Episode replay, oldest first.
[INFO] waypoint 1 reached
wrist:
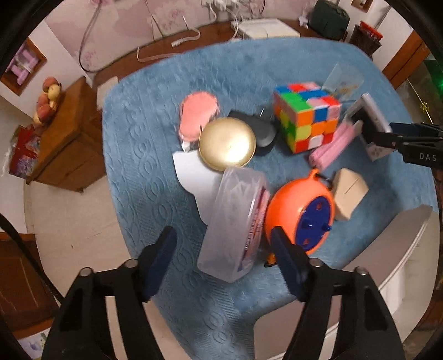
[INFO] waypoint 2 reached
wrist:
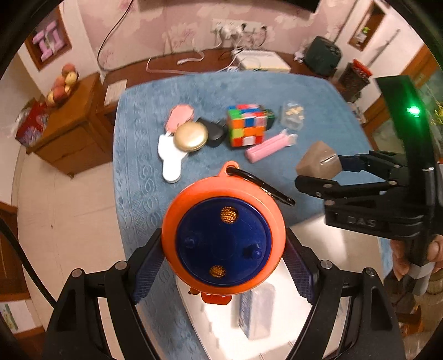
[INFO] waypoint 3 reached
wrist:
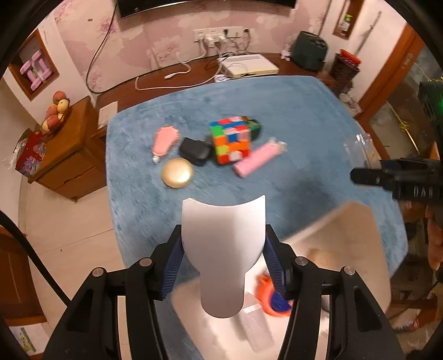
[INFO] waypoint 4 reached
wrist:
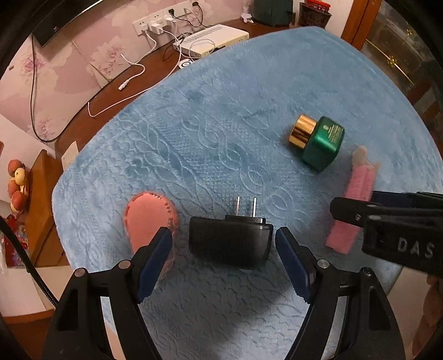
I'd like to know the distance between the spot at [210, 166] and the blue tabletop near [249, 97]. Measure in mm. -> 89 millimetres
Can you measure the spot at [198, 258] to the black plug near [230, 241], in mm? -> 38 millimetres
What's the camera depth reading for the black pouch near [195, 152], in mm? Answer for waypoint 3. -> 285 millimetres
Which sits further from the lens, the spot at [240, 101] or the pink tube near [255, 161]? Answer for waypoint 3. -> the spot at [240, 101]
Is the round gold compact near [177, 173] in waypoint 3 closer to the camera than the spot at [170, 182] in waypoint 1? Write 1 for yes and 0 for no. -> 0
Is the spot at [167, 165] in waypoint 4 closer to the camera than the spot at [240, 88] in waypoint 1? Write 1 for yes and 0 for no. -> 1
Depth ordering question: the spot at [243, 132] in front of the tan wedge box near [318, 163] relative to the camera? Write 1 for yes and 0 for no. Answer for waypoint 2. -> 0
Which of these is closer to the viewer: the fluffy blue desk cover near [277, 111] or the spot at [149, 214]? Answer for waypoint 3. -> the spot at [149, 214]
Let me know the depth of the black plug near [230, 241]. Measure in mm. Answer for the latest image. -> 110 millimetres
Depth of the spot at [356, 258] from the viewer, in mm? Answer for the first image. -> 156 millimetres
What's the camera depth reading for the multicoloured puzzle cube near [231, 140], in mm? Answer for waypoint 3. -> 254 millimetres
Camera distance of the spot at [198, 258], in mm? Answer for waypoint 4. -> 129 millimetres
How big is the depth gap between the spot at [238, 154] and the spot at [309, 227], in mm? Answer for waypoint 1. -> 22 millimetres
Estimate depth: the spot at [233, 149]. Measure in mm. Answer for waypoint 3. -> 268 millimetres
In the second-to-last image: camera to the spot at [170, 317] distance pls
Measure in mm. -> 205 millimetres
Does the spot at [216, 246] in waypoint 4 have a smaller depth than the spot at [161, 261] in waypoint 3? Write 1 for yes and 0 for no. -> 0
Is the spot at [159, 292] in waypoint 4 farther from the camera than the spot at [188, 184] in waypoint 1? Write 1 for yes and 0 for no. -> 0
